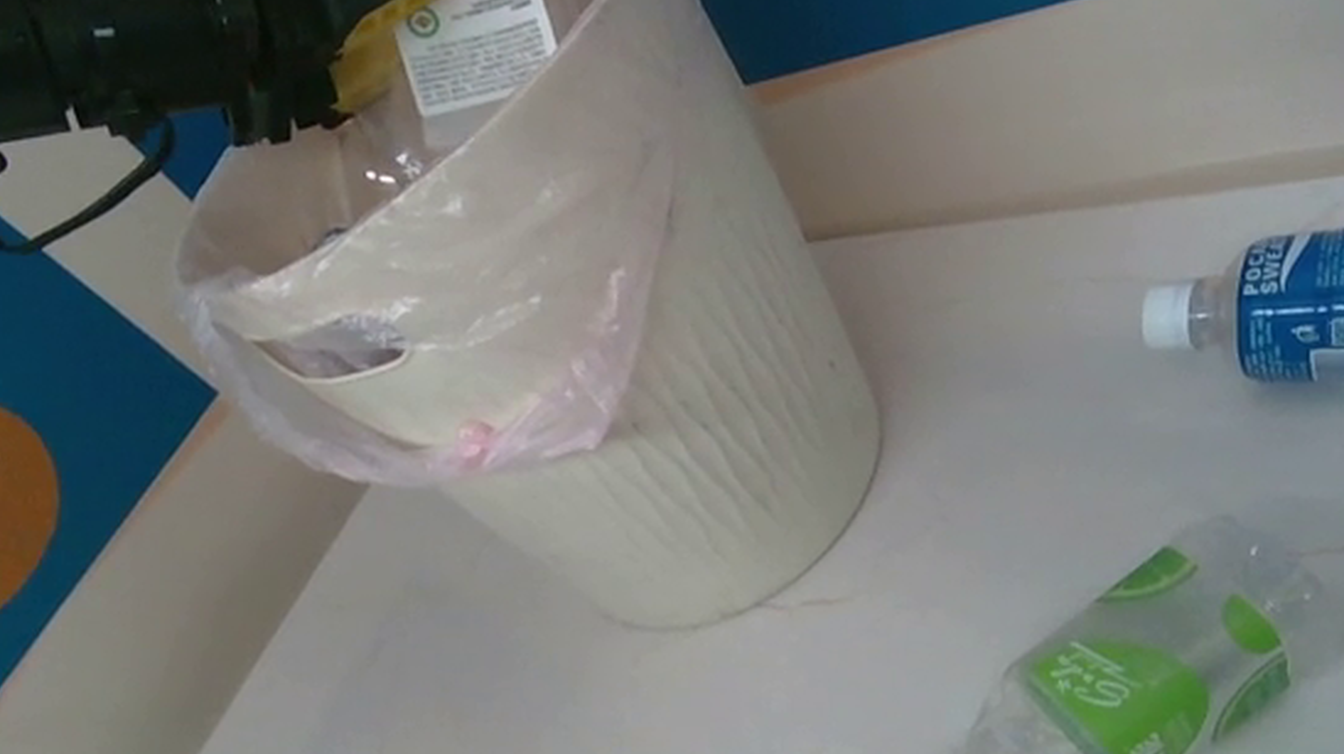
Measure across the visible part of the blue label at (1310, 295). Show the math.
Physical span ≈ 6.1 cm
Edge pixels: (1310, 234), (1310, 379)
Span in pixels = 379 - 234 = 145 px
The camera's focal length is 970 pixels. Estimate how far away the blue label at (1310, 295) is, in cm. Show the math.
Distance from the camera = focal length × physical span / span in pixels = 970 × 6.1 / 145 = 40.8 cm
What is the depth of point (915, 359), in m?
0.573
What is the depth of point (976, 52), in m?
0.530
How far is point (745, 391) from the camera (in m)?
0.435
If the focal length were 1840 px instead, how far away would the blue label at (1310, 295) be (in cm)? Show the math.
Distance from the camera = focal length × physical span / span in pixels = 1840 × 6.1 / 145 = 77.4 cm
